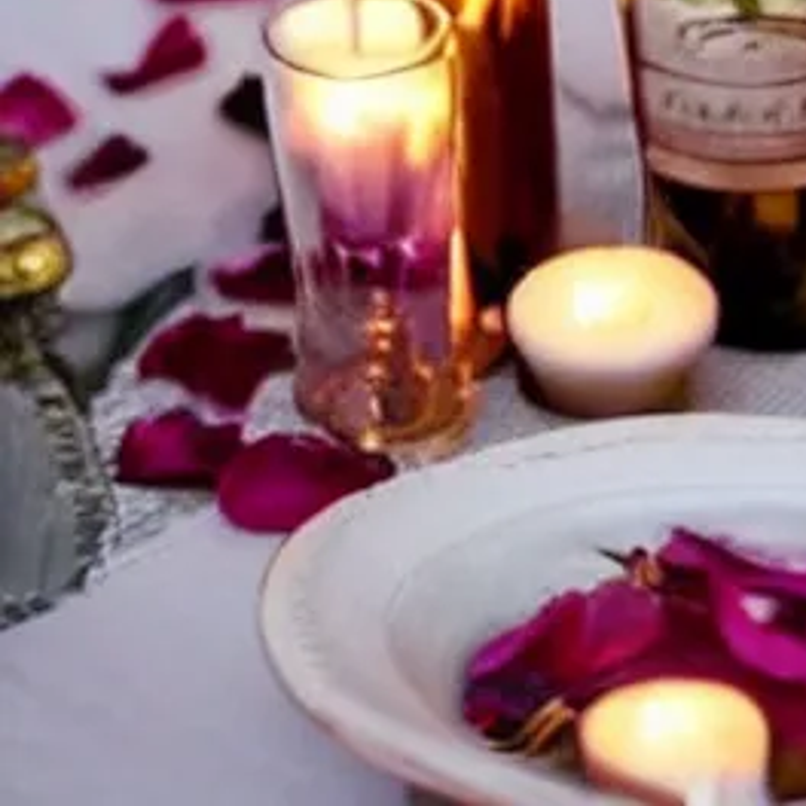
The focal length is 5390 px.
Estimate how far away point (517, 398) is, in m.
1.540
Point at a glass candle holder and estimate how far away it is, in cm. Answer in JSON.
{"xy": [377, 215], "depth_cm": 150.1}
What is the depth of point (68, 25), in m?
1.734
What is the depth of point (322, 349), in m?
1.530
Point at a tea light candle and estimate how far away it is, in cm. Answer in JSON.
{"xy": [612, 328], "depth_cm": 151.8}
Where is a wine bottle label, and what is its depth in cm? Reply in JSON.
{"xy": [764, 56], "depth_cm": 149.6}
